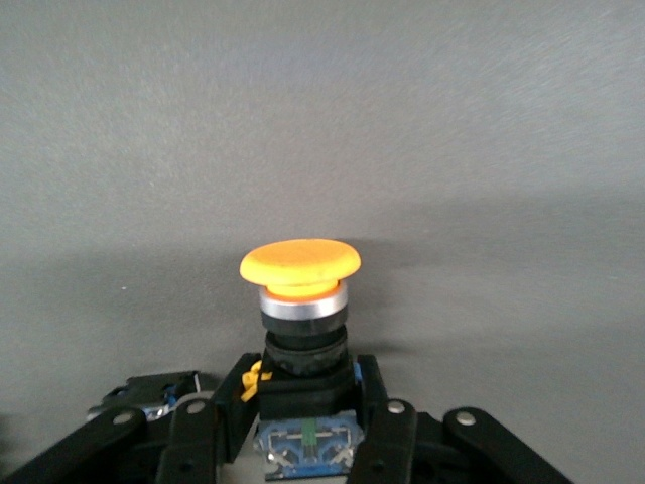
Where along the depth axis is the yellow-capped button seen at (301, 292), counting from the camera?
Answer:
About 13.0cm.
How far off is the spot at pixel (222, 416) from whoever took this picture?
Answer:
About 11.8cm.
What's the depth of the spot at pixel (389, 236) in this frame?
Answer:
About 15.9cm.
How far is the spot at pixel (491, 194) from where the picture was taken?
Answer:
About 15.4cm.
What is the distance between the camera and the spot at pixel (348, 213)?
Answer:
About 15.9cm.
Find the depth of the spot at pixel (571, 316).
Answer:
About 16.1cm.
